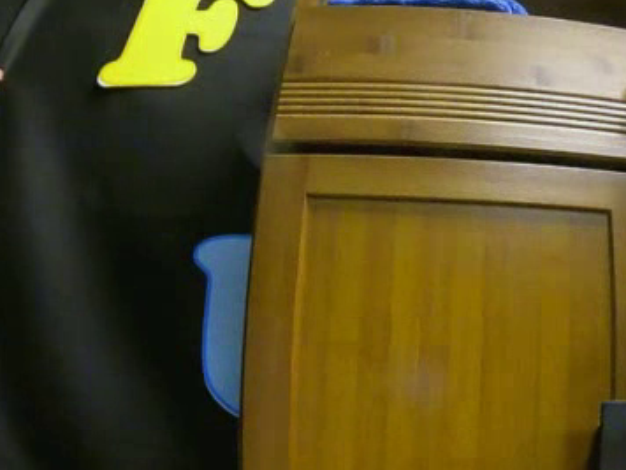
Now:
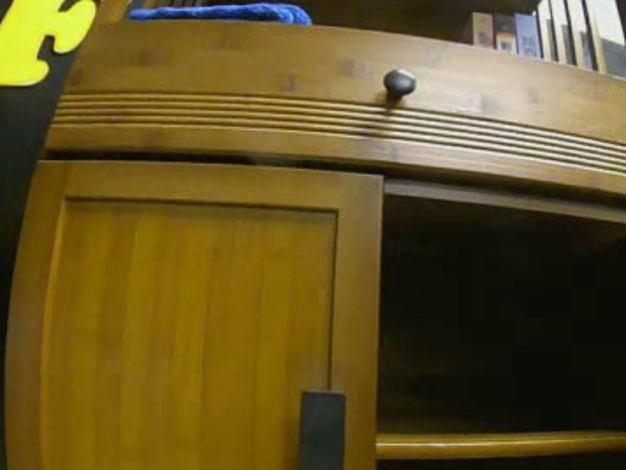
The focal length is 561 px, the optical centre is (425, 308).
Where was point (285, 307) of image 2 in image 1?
[567, 313]
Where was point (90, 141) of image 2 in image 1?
[329, 133]
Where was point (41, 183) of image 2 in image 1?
[274, 180]
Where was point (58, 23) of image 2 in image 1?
[200, 22]
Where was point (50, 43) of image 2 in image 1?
[194, 42]
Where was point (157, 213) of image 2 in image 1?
[420, 213]
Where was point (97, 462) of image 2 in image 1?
out of view
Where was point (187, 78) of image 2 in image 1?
[426, 67]
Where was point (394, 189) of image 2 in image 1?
out of view
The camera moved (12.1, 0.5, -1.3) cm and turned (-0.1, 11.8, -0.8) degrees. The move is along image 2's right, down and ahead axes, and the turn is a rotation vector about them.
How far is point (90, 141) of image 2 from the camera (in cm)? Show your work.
Match in image 1: (329, 133)
Lens distortion: too large to triangulate
Depth ≈ 37.1 cm
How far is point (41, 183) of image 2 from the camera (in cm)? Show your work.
Match in image 1: (274, 180)
Lens distortion: too large to triangulate
Depth ≈ 35.2 cm
